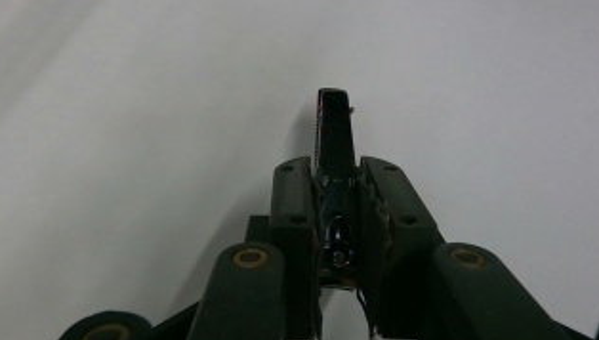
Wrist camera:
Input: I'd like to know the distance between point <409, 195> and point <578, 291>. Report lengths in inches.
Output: 3.1 inches
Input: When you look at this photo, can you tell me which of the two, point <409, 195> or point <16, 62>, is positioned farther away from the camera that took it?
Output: Point <16, 62>
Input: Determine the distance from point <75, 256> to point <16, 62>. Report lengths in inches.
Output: 2.7 inches
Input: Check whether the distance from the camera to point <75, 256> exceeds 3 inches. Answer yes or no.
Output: Yes
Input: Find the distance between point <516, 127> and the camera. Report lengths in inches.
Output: 5.4 inches
